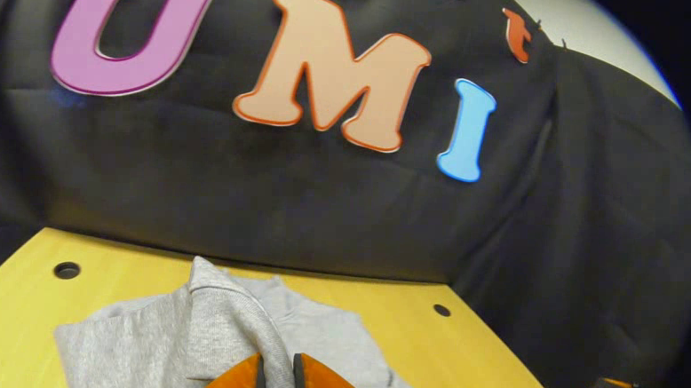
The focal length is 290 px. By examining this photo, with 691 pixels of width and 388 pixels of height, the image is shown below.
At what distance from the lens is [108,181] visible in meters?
0.369

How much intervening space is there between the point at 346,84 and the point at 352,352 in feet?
1.639

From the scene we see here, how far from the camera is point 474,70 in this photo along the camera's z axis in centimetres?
54.4

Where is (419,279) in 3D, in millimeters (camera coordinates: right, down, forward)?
(208, 249, 716)

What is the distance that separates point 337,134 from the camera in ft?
1.632

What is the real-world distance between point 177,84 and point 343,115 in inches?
11.08

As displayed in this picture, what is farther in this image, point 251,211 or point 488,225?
point 488,225

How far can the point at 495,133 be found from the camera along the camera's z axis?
62.0cm

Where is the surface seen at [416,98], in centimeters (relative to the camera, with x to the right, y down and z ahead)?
(14.6, -21.3, 52.2)

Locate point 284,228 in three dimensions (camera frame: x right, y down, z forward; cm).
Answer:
(-11.5, 7.4, 52.7)

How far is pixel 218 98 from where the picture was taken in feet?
1.294

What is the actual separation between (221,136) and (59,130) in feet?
1.019

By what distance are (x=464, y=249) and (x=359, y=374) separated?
1.689 feet

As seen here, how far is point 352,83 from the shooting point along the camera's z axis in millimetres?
465

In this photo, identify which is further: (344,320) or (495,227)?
(495,227)

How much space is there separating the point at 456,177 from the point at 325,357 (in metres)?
0.502

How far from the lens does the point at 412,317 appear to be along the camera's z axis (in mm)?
557

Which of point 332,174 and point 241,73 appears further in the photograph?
point 332,174

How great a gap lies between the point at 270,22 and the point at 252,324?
46.7cm

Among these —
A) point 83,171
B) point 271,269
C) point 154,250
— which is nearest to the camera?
point 83,171

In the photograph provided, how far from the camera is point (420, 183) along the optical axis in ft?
1.950

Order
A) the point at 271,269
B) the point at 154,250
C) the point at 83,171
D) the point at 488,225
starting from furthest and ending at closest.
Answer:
1. the point at 488,225
2. the point at 271,269
3. the point at 154,250
4. the point at 83,171

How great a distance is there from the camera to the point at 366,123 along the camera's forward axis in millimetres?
507
